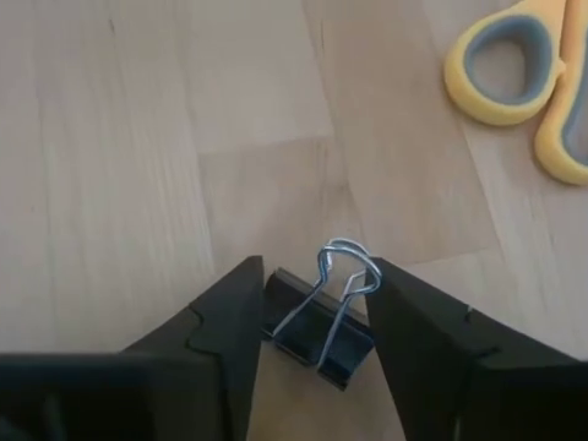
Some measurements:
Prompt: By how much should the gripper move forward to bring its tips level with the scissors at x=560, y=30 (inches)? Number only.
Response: 2.6

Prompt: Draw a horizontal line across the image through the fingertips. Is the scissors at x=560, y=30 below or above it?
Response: above

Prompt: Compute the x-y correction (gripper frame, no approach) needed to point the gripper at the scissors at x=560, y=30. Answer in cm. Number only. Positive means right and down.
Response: +9.5, -7.0

